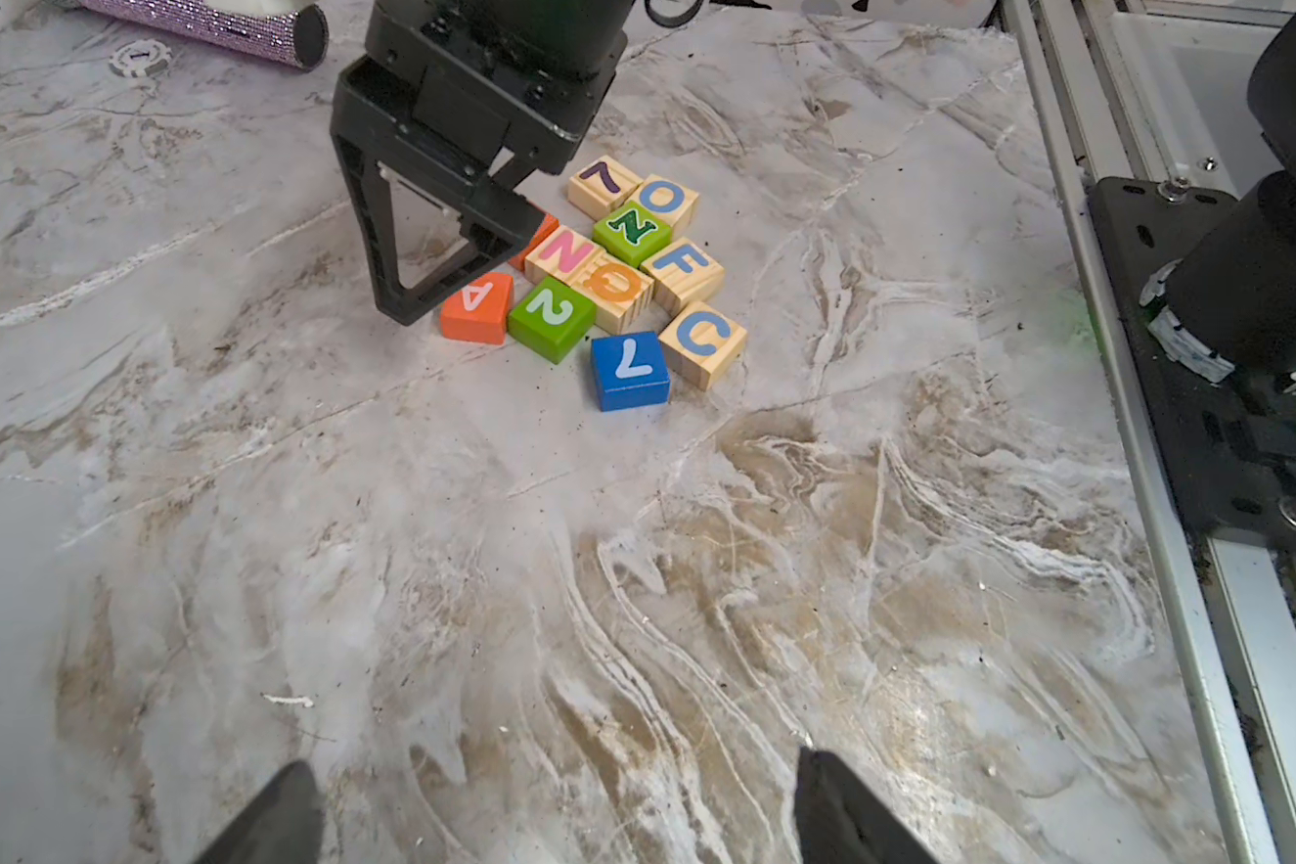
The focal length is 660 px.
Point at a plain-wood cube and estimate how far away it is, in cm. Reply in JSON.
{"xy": [605, 183], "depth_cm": 35.6}
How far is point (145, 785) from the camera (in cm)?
21.9
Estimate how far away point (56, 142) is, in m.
0.403
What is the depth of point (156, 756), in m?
0.224
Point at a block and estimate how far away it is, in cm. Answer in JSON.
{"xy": [703, 341], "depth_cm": 29.7}
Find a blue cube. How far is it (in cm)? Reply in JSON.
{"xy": [631, 362], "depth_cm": 29.0}
